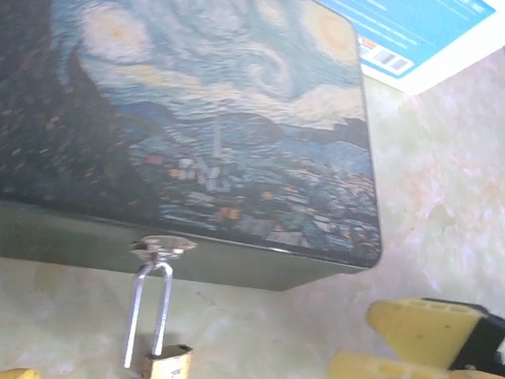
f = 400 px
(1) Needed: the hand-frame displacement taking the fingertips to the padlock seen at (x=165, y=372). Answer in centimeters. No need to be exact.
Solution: Left 4 centimeters / down 9 centimeters / forward 8 centimeters.
